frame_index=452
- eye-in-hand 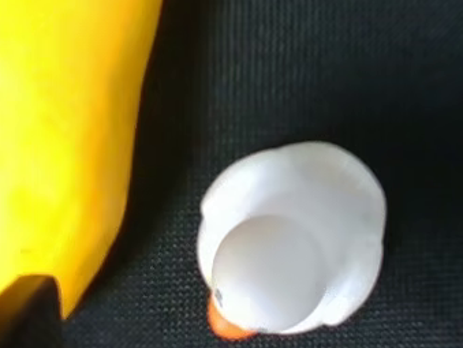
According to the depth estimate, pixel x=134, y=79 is 7.5 inches from the camera.
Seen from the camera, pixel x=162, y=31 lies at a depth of 8.5 inches.
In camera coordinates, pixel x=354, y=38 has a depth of 8.5 inches.
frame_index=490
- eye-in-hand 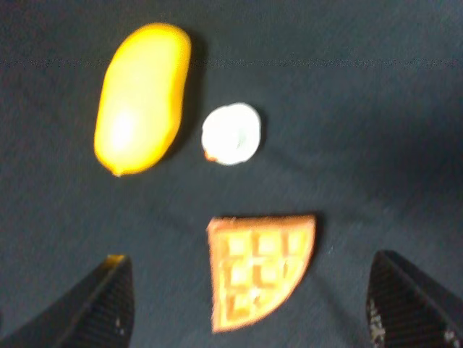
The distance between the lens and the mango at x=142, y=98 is 12.5 inches.
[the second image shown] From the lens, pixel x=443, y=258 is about 13.9 inches away.
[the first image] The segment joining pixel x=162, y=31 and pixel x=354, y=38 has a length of 2.0 inches.
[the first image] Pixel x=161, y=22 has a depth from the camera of 8.5 inches.
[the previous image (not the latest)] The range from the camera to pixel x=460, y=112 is 8.5 inches.
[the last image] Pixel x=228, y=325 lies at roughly 13.1 inches from the camera.
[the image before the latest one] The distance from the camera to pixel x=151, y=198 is 8.6 inches.
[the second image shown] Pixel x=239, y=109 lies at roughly 14.0 inches from the camera.
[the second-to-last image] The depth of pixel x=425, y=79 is 8.5 inches.
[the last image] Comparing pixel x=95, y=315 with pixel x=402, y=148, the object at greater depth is pixel x=402, y=148.
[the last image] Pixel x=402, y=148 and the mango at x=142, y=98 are 8.3 inches apart.
